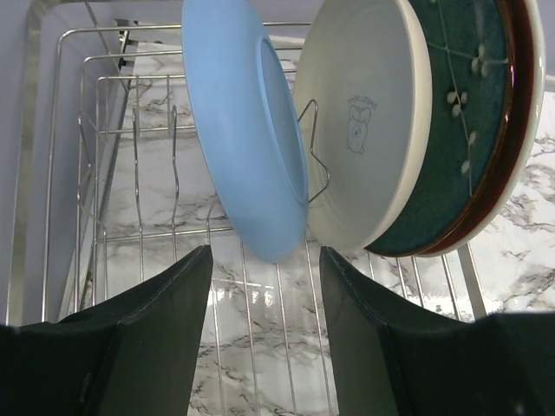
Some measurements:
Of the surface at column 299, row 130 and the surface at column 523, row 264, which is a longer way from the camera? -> the surface at column 523, row 264
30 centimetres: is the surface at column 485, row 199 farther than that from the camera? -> no
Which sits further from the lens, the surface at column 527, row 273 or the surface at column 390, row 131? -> the surface at column 527, row 273
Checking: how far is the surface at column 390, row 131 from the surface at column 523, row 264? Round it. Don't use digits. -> twenty-eight centimetres
